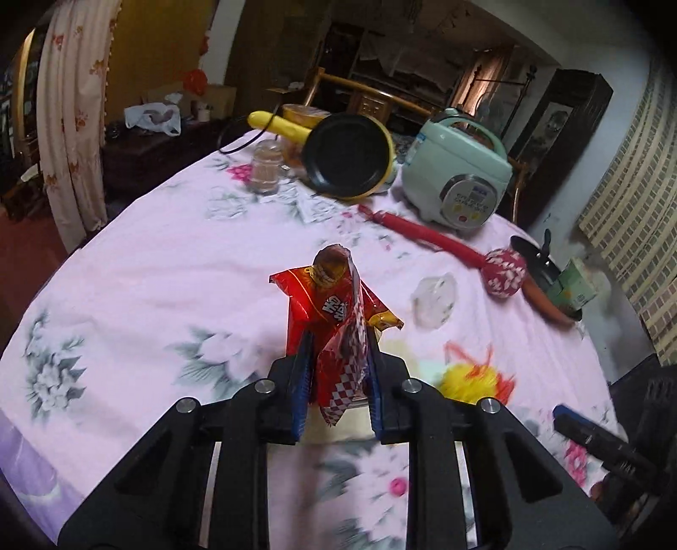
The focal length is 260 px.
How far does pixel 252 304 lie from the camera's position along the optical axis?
0.743 feet

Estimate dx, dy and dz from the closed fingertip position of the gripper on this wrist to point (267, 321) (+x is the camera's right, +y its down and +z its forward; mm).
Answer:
(-63, 10, 90)

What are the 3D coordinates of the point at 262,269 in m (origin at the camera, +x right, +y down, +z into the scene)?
(-0.079, -0.001, 0.260)

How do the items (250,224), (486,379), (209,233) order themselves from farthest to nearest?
(250,224), (209,233), (486,379)

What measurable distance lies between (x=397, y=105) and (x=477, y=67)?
3.329 m

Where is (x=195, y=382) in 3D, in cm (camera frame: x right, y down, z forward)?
(-10.5, 8.2, 15.8)

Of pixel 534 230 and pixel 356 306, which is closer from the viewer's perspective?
pixel 356 306

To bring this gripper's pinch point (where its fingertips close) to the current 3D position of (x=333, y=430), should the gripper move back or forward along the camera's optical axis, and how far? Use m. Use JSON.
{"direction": "forward", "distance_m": 0.026}

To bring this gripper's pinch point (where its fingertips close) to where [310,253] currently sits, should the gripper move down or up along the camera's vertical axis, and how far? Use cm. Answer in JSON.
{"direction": "up", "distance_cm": 5.5}

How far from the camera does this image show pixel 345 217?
1.263 ft

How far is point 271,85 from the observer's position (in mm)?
1755

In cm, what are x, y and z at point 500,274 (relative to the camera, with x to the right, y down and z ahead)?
(24.5, 0.6, 34.2)

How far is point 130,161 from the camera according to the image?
101.8 centimetres

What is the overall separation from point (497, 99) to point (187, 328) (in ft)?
9.338

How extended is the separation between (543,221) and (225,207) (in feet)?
6.480

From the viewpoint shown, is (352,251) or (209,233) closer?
(209,233)

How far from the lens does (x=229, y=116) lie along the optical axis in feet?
5.632

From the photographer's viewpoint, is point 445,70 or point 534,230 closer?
point 534,230

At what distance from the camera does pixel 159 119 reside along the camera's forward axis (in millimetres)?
1121

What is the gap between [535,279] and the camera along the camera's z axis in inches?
19.17

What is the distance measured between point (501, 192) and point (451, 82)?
502.0 cm

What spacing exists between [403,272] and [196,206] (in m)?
0.288

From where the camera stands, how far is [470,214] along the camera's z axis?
1.390 ft

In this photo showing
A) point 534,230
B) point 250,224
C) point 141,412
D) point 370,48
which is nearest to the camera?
point 141,412

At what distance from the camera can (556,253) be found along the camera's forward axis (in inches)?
49.44

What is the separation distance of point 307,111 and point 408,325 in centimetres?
42.5

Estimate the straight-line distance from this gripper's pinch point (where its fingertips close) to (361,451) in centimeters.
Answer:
10.9
